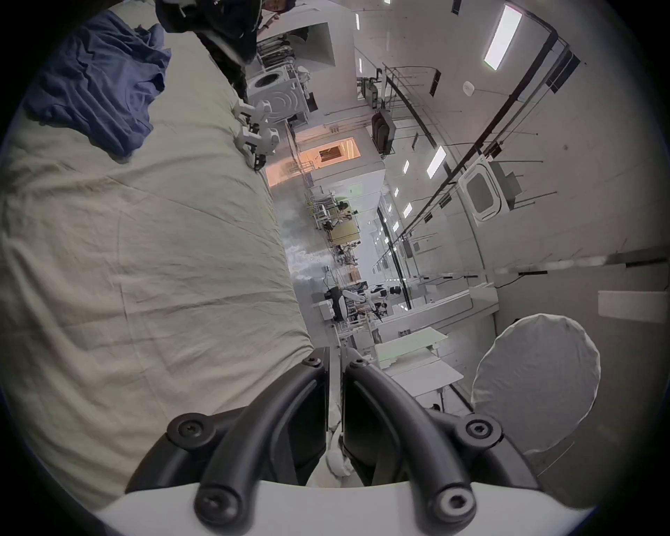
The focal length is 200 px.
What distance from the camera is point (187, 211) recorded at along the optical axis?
345mm

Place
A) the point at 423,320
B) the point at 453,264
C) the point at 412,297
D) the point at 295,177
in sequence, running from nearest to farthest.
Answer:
1. the point at 295,177
2. the point at 423,320
3. the point at 453,264
4. the point at 412,297

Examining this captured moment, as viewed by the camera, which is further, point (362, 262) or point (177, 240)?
point (362, 262)

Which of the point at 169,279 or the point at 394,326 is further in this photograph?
the point at 394,326

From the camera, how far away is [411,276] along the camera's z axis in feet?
24.191

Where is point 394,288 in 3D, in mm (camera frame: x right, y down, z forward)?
(1198, 401, 3907)

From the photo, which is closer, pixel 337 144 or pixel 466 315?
pixel 466 315

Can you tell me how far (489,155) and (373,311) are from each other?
4134 millimetres

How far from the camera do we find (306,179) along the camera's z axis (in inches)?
256.47

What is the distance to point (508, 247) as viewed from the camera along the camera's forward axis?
3632 millimetres

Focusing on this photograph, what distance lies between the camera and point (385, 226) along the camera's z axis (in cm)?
757.8

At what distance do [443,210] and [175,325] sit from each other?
756.5 centimetres

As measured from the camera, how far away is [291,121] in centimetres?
547.3

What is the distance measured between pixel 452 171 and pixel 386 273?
455.6 cm

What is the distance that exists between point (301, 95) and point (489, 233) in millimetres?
5356

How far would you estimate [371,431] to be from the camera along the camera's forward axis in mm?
62

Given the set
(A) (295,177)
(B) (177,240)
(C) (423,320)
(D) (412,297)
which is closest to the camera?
(B) (177,240)

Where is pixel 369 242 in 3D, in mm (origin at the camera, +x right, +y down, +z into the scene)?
(1346, -1021, 7599)

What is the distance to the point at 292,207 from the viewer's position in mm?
3793

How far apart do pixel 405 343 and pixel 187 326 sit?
4.143 meters

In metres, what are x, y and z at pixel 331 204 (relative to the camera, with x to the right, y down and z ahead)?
(-0.108, -2.064, 6.168)

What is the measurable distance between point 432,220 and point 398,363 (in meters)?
5.572

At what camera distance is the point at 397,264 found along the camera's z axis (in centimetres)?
744.8
